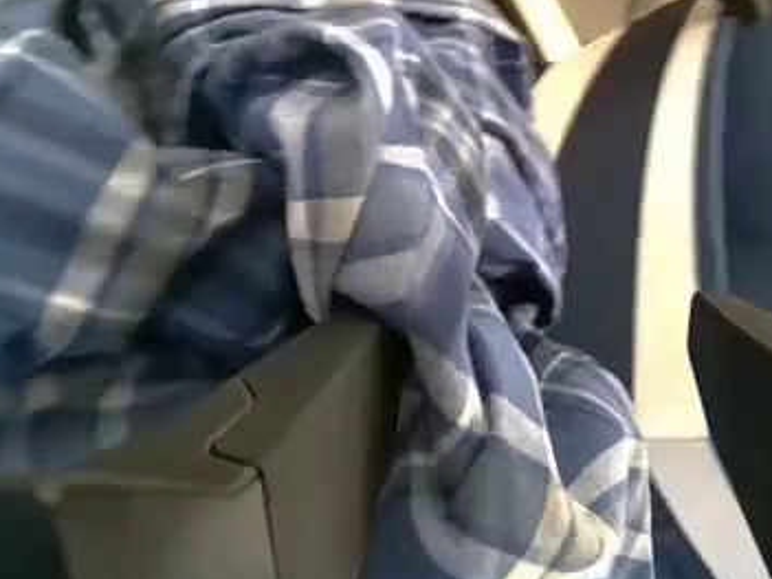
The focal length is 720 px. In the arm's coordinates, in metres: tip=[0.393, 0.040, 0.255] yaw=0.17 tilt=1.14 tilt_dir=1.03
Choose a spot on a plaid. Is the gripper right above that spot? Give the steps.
Plaid: at (427, 256)
Where the gripper would land: (349, 363)
Gap right in the image ≈ -0.028 m, ignoring height (the point only appears right of the landing spot because of the viewpoint)
Gap up in the image ≈ 0.005 m
Image right, in the arm's axes = (cos(yaw), sin(yaw)) = (cos(0.17), sin(0.17)) = (0.986, 0.169)
Image up, in the arm's axes = (-sin(yaw), cos(yaw)) = (-0.169, 0.986)
Move = gap right × image right + gap up × image up = -0.028 × (0.986, 0.169) + 0.005 × (-0.169, 0.986) = (-0.028, 0.000) m
Target = tip + move = (0.393, 0.040) + (-0.028, 0.000) = (0.365, 0.040) m
Distance to move = √((-0.028)² + 0.000²) = 0.028 m
Lined up (within 0.02 m)? 0.028 ≥ 0.02, so no
